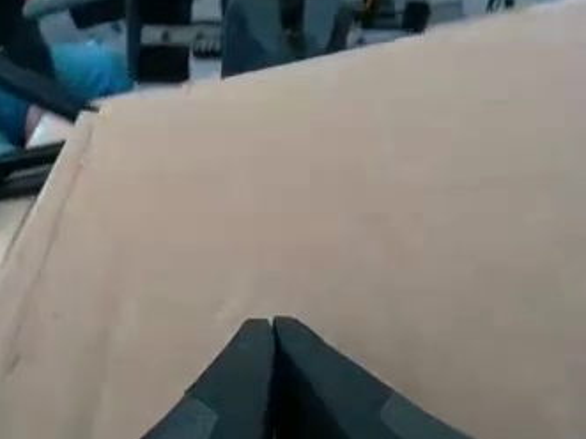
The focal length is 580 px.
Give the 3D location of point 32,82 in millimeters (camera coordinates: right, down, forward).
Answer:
(-217, -115, 461)

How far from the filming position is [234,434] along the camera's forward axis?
0.201 ft

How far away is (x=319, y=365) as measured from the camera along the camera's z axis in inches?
3.25

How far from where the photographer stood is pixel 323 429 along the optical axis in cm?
7.1

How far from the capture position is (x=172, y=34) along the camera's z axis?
33.0cm

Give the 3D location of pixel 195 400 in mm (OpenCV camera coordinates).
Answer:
(-12, 22, 69)

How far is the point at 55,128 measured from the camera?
1.975 feet

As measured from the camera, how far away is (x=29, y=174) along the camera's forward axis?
558 millimetres

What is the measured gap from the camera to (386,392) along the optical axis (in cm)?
7.5

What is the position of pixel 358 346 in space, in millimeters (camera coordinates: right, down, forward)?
(14, 27, 123)

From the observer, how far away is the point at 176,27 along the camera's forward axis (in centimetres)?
32.9

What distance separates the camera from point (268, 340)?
0.300 feet
